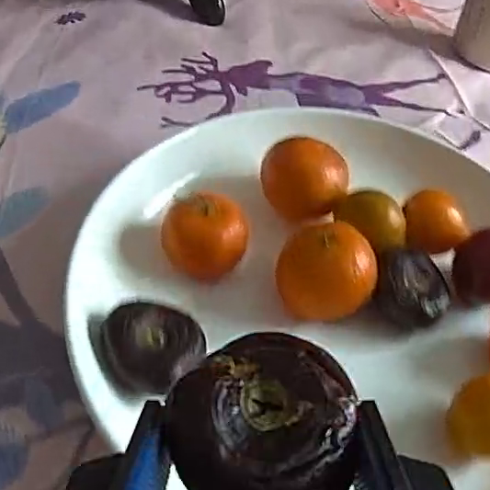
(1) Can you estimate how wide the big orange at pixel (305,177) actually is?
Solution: 4.3 cm
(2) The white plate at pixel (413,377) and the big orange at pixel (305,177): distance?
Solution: 10.9 cm
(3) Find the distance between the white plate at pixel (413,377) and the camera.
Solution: 25.0 cm
